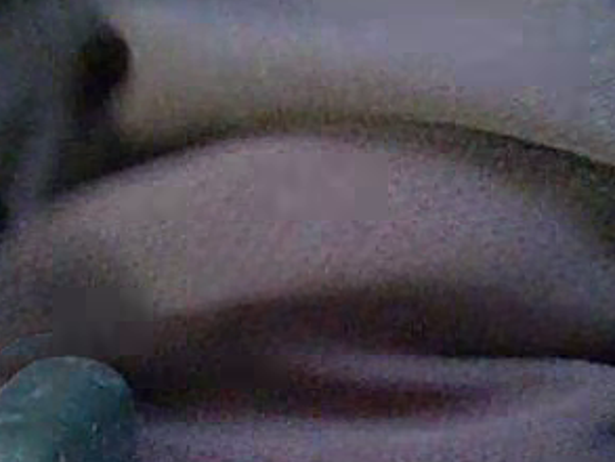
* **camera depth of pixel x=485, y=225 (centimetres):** 8.6
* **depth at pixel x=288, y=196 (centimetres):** 9.0
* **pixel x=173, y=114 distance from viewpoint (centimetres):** 9.8
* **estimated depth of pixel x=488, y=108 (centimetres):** 8.4
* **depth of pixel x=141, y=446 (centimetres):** 9.6
